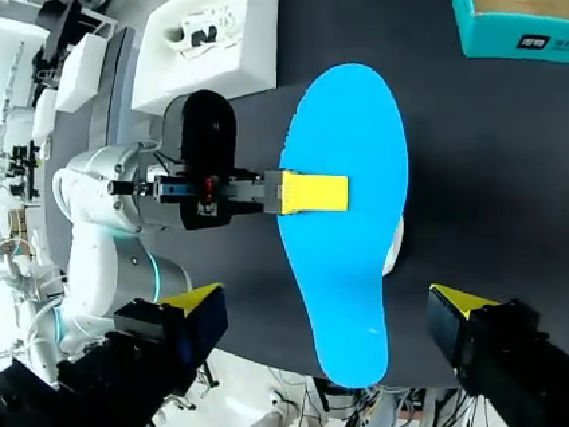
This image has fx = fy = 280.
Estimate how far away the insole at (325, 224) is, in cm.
19.0
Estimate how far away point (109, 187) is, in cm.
17.0
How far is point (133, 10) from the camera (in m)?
2.165
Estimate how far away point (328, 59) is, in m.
0.547
